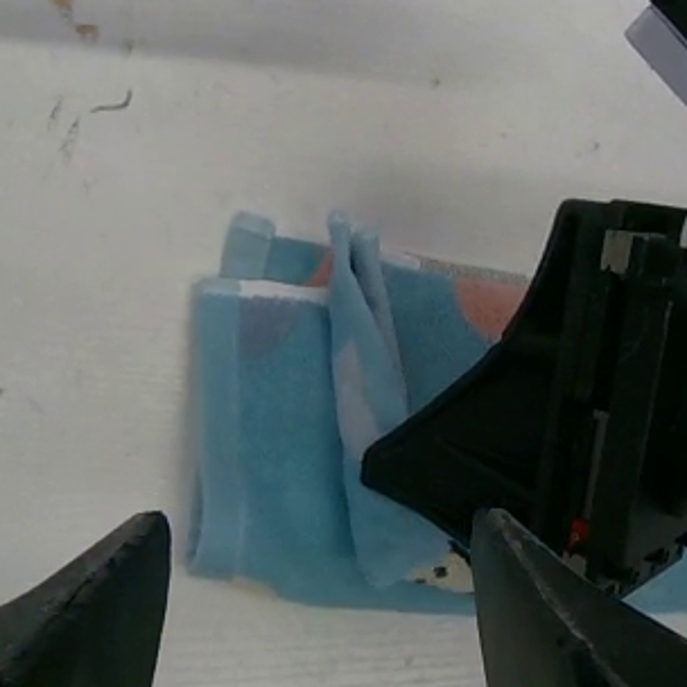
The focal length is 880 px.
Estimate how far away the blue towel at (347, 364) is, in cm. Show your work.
True span ~ 13.8 cm
Opposite edges: (309, 603), (370, 230)
Span in the image = sqrt((370 - 309)**2 + (603 - 230)**2) = 378 px
Depth = focal length * true span / span in the image = 880 * 13.8 / 378 = 32.1 cm
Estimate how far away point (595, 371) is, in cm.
21.0
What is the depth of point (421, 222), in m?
0.35
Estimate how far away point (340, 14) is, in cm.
34.4
